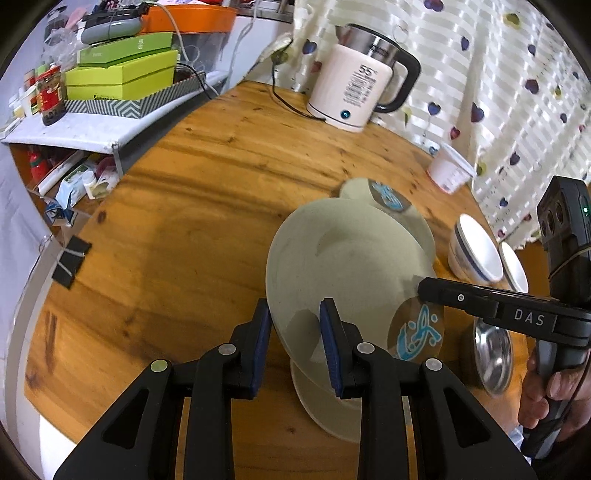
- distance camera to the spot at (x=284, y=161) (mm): 294
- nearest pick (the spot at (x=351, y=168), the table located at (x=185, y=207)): table located at (x=185, y=207)
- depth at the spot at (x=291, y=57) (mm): 467
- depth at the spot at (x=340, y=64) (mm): 326
